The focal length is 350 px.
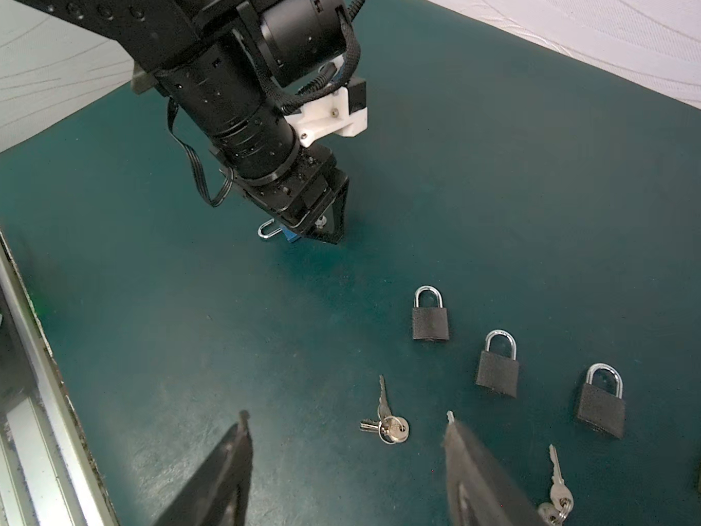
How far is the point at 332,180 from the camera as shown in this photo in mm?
299

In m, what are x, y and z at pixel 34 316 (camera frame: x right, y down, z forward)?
(-0.340, 0.053, 0.375)

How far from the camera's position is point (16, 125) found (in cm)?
52.3

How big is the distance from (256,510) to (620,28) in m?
0.65

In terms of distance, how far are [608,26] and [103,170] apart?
0.70 meters

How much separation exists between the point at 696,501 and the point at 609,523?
6.4cm

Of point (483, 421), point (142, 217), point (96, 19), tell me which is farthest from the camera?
point (142, 217)

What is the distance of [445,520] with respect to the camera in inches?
10.31

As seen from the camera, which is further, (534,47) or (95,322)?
(534,47)

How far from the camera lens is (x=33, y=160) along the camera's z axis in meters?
0.49

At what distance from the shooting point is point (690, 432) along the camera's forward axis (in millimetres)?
273

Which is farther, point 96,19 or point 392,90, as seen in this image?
point 392,90

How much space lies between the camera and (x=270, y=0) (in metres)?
0.19

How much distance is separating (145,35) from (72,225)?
35.8cm

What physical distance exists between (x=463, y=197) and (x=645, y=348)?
0.21 meters

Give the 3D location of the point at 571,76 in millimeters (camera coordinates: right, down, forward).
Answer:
(306, -243, 470)

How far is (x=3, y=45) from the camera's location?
46.4 centimetres

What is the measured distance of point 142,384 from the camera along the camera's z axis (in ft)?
1.07

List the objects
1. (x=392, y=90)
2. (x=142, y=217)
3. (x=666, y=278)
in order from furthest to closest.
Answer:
(x=392, y=90)
(x=142, y=217)
(x=666, y=278)

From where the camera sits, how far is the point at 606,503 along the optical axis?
258mm

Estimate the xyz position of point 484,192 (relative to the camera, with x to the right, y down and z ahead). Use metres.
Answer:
(0.153, -0.076, 0.393)

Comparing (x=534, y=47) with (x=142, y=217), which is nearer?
(x=142, y=217)

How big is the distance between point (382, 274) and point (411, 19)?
0.46m
